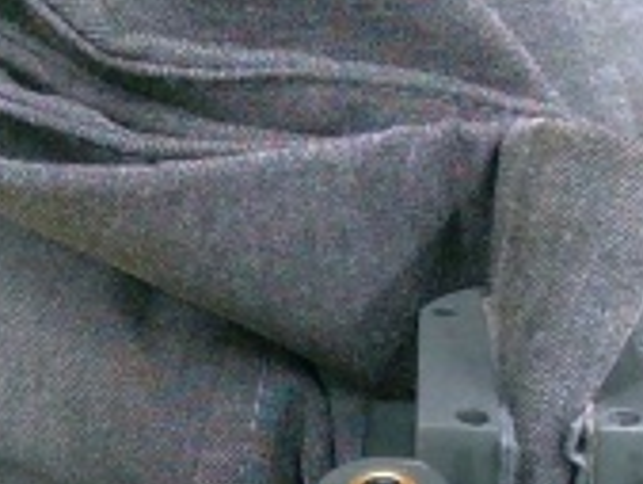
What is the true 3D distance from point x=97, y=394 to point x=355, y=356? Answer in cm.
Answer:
3.4
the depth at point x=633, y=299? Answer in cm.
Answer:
8.0
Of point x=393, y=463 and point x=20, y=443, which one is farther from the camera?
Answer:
point x=20, y=443
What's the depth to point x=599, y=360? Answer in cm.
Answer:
8.0
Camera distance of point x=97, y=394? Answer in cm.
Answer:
11.3
